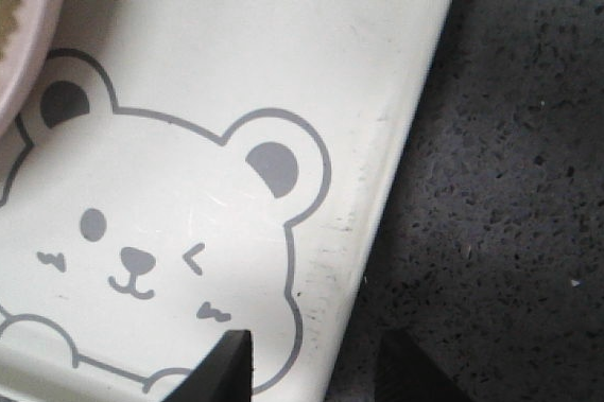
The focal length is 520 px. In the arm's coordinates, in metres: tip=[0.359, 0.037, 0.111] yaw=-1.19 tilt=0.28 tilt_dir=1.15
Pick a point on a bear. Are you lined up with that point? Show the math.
Bear: pixel (137, 236)
Where the gripper would land: (339, 316)
Offset right in the image ~ -0.066 m
Offset up in the image ~ 0.020 m
Image right, in the arm's axes = (cos(yaw), sin(yaw)) = (cos(-1.19), sin(-1.19)) = (0.372, -0.928)
Image up, in the arm's axes = (-sin(yaw), cos(yaw)) = (0.928, 0.372)
Move = offset right * image right + offset up * image up = -0.066 * (0.372, -0.928) + 0.020 * (0.928, 0.372) = (-0.006, 0.069) m
Goal = tip + move = (0.359, 0.037) + (-0.006, 0.069) = (0.353, 0.106) m
Length of the move = sqrt((-0.006)**2 + 0.069**2) = 0.069 m
Lined up (within 0.02 m)? 0.069 >= 0.02, so no
